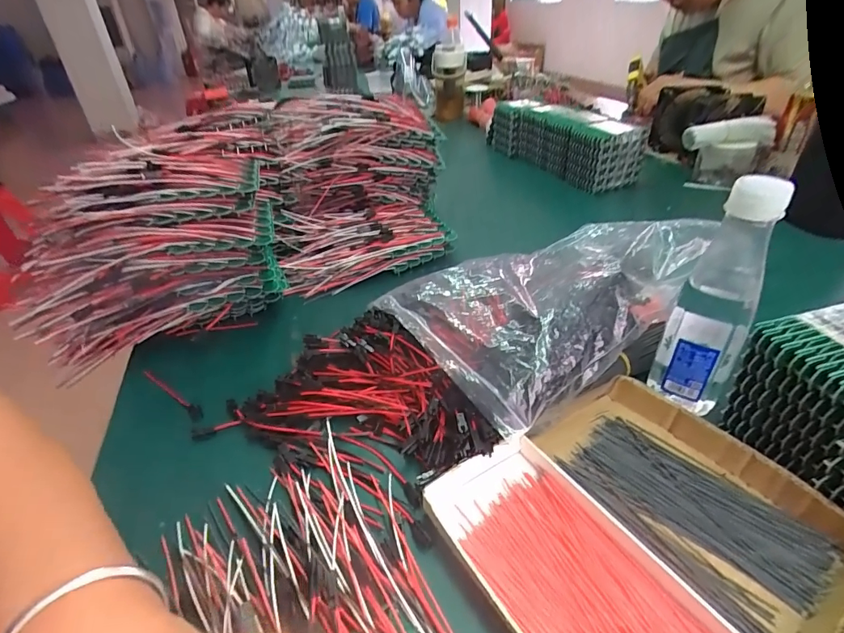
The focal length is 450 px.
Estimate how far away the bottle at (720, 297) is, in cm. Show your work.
Opposite edges: (759, 175), (681, 406)
Actual span: about 18.4 cm
Apparent span = sqrt((759 - 681)^2 + (406 - 175)^2) = 244 px
Depth = focal length * actual span / apparent span = 450 * 18.4 / 244 = 33.9 cm
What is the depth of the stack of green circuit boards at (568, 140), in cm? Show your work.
Opposite edges: (489, 126), (642, 164)
Actual span: about 31.6 cm
Apparent span = sqrt((642 - 489)^2 + (164 - 126)^2) = 158 px
Depth = focal length * actual span / apparent span = 450 * 31.6 / 158 = 90.0 cm
